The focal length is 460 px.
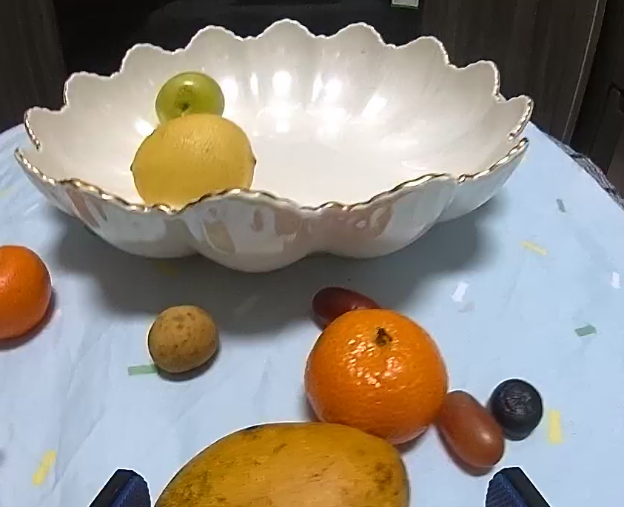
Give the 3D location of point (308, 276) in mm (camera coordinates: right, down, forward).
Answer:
(-2, 11, 213)

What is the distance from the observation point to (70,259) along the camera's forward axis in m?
0.225

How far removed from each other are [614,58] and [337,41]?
0.607m

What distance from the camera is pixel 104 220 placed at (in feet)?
0.535

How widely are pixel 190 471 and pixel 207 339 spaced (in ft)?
0.200

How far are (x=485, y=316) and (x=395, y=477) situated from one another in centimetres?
10.6

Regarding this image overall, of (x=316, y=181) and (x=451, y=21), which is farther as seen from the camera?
(x=451, y=21)

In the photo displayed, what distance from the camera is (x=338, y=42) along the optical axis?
1.162 ft

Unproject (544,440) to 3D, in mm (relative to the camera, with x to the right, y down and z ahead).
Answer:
(86, 65, 141)

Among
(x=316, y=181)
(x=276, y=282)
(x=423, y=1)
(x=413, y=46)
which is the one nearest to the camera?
(x=276, y=282)

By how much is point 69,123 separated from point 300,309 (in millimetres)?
194

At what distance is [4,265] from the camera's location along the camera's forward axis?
0.564 feet

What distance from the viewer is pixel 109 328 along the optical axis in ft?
0.610

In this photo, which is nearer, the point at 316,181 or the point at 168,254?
the point at 168,254

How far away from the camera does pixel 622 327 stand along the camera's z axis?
184 millimetres

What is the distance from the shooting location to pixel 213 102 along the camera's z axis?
0.977 ft

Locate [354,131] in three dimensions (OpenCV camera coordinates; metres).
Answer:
(0.030, -0.091, 0.327)

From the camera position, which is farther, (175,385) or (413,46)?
(413,46)

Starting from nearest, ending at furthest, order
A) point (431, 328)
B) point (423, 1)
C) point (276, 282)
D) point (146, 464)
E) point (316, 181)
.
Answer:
point (146, 464)
point (431, 328)
point (276, 282)
point (316, 181)
point (423, 1)

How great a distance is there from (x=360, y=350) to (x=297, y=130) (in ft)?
0.764

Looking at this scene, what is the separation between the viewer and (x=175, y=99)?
0.289m

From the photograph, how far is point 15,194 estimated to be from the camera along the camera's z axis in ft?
0.929

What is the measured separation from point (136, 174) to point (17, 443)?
0.137 metres
